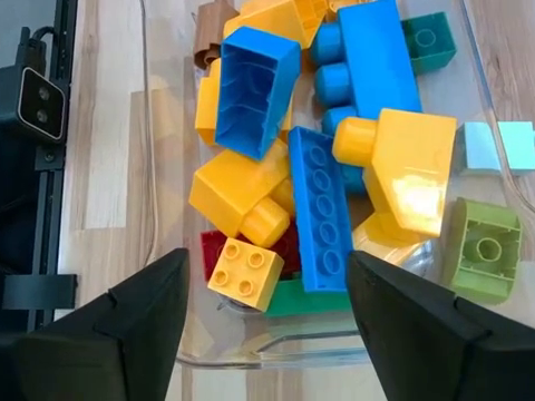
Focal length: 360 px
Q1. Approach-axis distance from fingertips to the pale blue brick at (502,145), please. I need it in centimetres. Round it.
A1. Around 13 centimetres forward.

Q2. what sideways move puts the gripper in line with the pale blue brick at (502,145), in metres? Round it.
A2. 0.16 metres to the right, more or less.

